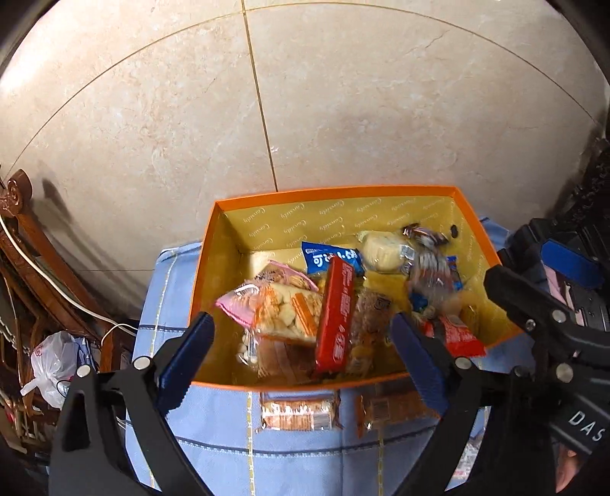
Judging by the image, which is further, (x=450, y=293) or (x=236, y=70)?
(x=450, y=293)

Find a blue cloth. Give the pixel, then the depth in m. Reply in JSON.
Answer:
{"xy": [214, 435], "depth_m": 0.210}

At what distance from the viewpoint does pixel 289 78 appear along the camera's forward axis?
172mm

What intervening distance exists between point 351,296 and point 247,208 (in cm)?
16.7

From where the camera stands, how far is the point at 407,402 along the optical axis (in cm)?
20.6

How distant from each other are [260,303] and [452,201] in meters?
0.289

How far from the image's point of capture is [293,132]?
221mm

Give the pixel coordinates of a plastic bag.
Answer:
[53,363]

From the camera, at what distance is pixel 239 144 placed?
0.755 ft

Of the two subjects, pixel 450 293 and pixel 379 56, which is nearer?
pixel 379 56

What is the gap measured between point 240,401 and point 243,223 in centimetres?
23.3

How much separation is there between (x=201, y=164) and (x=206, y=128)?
0.050 meters

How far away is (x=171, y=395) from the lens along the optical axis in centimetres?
6.2

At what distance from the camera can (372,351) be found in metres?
0.194

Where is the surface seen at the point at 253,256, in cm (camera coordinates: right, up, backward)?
(-7.6, -0.8, -35.7)

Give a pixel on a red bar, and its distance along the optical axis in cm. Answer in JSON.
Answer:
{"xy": [336, 317], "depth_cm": 19.4}

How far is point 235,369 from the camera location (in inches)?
10.14

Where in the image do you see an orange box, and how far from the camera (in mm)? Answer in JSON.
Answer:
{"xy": [336, 190], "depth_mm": 274}

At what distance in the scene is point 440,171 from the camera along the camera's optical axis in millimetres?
252

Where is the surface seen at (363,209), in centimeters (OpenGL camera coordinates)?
(8.2, 5.6, -30.2)

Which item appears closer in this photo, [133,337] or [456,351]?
[456,351]
